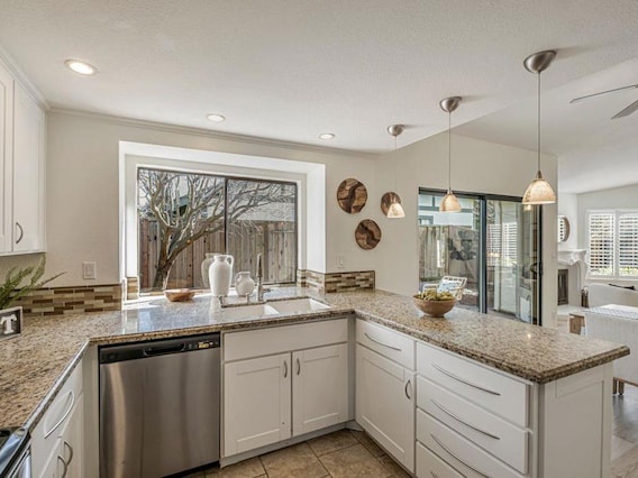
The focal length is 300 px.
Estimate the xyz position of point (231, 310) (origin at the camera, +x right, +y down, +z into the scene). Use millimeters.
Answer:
(-686, 558, 2354)

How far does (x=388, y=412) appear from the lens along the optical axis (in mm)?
1959

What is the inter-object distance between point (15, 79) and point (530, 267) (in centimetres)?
545

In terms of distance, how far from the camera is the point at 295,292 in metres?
2.94

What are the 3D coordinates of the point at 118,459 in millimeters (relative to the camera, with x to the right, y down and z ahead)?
(-1091, 1198, 1605)

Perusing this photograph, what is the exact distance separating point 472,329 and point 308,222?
6.37ft

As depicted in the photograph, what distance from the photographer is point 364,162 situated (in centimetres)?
315

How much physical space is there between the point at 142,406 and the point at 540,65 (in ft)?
8.86

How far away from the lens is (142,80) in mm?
1606

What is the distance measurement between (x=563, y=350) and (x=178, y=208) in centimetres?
292

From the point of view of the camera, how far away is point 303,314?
6.83 ft

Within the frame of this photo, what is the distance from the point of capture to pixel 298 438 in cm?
214

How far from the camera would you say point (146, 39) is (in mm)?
1276

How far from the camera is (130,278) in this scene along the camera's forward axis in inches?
101

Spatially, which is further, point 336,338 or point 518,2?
point 336,338

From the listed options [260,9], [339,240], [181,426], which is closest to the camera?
[260,9]

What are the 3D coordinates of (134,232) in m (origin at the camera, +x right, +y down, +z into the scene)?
(-1.63, -0.05, 2.60)

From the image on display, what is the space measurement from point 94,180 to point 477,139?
13.3 ft

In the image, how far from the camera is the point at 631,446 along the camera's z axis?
2.26m

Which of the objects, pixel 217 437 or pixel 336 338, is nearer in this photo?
pixel 217 437

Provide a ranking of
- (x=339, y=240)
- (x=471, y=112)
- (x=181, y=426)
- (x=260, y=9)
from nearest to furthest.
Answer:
(x=260, y=9) < (x=181, y=426) < (x=471, y=112) < (x=339, y=240)

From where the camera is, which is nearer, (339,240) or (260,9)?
(260,9)

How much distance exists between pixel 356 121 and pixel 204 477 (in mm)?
2542
